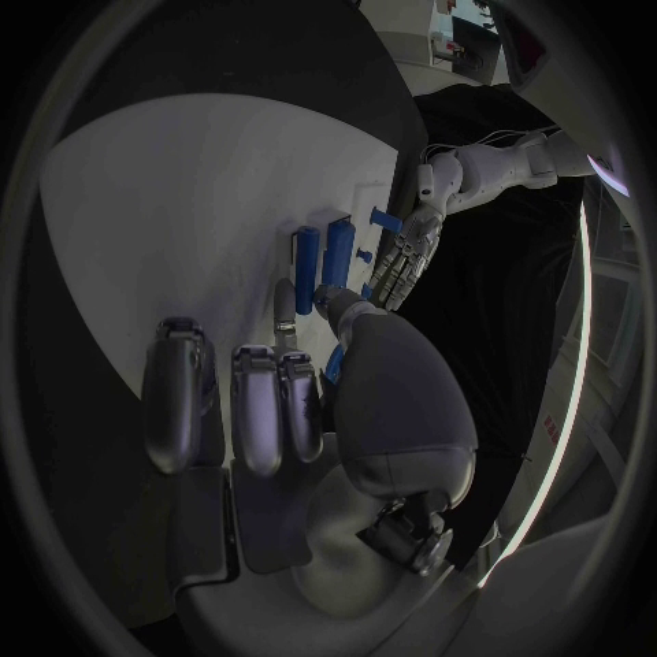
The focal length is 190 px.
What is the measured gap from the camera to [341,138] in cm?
12.6

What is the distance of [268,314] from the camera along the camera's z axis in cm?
14.2

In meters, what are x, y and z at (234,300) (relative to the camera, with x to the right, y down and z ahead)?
(-0.056, -0.014, 0.107)

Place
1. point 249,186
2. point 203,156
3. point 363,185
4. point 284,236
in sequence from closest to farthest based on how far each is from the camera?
point 203,156, point 249,186, point 284,236, point 363,185

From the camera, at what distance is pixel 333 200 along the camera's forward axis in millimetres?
155

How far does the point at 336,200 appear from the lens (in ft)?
0.52

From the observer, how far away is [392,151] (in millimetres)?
226

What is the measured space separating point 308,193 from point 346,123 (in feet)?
0.23

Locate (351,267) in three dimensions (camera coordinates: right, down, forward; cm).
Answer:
(3.7, -6.5, 24.4)

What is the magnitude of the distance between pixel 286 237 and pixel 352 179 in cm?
10.7

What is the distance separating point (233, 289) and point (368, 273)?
29.4 cm

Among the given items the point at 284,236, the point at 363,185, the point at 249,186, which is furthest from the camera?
the point at 363,185

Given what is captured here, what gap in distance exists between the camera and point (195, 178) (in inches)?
2.31

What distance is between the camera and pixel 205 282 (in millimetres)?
85

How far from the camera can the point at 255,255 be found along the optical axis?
10.8 cm

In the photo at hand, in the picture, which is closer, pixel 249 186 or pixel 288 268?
pixel 249 186

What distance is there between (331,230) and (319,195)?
0.094ft

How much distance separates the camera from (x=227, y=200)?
77mm

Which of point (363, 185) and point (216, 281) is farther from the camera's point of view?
point (363, 185)

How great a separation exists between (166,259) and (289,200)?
82 mm

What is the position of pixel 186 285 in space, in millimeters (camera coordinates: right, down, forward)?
(-68, -17, 75)

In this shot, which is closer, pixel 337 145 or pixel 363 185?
pixel 337 145

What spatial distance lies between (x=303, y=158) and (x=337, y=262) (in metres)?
0.07
